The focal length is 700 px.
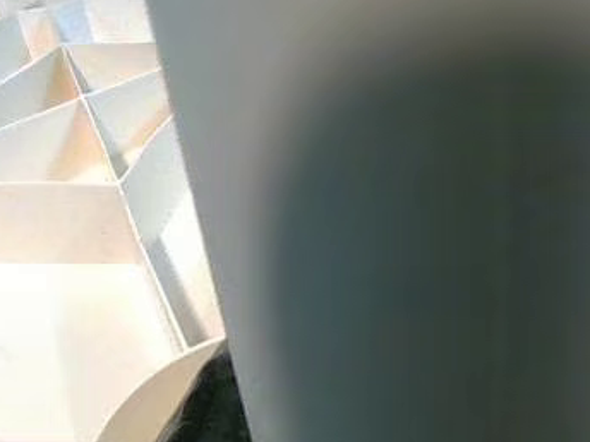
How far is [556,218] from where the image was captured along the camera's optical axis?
0.151 ft

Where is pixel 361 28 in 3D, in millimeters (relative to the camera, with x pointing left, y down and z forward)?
(-4, -12, 42)

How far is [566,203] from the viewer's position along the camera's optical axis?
0.045 m

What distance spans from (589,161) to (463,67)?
0.011m

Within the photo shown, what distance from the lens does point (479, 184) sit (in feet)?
0.147

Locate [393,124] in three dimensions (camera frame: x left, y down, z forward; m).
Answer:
(-0.006, -0.006, 0.044)

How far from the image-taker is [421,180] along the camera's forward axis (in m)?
0.045

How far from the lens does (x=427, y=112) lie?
0.143 feet

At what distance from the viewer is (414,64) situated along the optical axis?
0.042 m

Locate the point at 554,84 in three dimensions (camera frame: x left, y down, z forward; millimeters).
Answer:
(-16, -9, 42)

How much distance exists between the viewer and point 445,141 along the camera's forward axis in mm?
44

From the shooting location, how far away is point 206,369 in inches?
2.87

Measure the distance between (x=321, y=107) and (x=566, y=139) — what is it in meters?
0.016

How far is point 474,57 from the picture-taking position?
0.042 m
